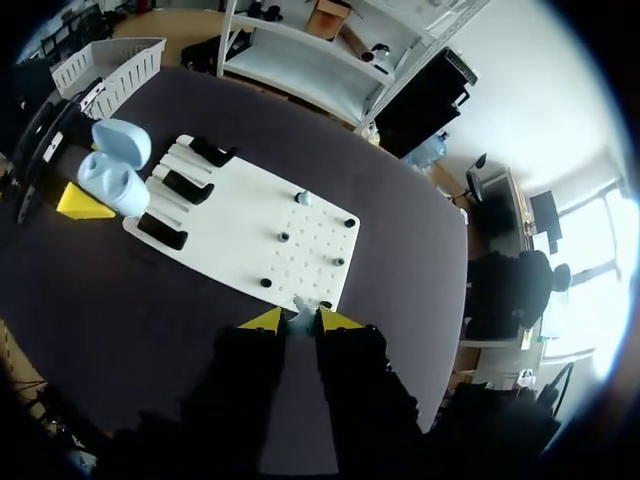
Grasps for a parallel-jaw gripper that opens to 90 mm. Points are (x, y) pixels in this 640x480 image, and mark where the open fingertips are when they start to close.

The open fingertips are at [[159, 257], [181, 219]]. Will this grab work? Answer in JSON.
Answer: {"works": true}

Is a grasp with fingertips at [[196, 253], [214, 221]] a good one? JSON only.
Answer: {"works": false, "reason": "finger_hits_object"}

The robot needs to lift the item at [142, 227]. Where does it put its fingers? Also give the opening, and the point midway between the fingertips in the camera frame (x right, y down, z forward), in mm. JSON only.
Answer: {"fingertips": [[158, 251], [174, 219]], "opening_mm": 43, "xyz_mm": [-161, 2, 202]}

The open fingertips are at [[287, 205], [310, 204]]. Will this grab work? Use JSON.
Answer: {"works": true}

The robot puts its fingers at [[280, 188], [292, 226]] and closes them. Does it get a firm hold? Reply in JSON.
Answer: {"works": false, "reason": "slips"}

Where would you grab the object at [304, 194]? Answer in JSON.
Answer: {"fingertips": [[278, 208], [318, 199]]}

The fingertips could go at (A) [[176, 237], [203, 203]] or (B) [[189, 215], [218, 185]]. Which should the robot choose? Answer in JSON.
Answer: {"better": "B", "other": "finger_hits_object"}

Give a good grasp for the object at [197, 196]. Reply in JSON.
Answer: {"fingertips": [[180, 207], [197, 178]]}

